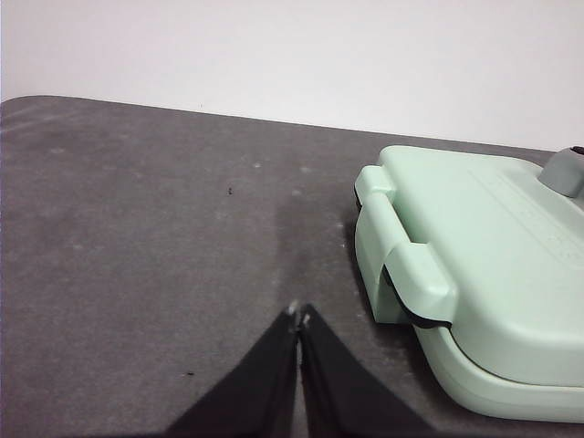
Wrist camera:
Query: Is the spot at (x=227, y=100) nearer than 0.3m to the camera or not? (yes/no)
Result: No
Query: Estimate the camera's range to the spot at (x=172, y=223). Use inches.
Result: Approx. 15.4in
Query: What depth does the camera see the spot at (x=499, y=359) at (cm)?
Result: Approx. 20.4cm
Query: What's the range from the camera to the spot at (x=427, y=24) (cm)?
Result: Approx. 64.8cm
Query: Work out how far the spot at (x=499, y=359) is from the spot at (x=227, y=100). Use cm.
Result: Approx. 59.4cm
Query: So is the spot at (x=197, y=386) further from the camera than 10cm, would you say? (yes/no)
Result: Yes
